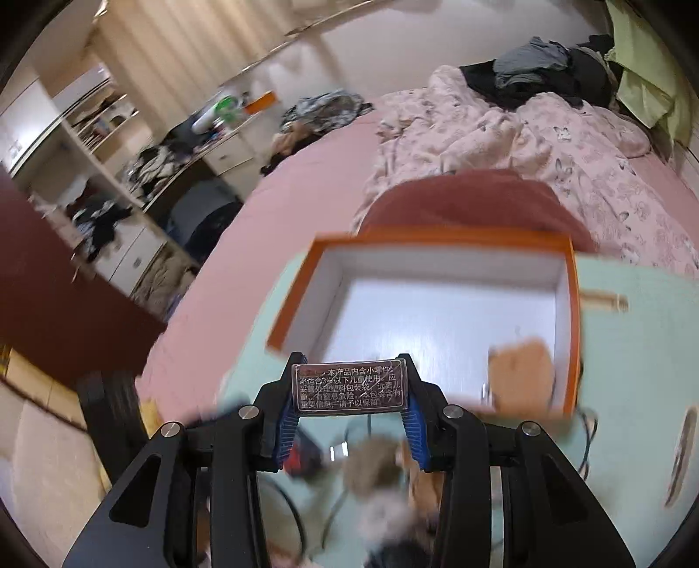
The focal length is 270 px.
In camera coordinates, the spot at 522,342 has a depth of 187 millimetres.
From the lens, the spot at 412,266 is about 255 millimetres away.
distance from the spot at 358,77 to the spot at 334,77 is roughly 127 millimetres
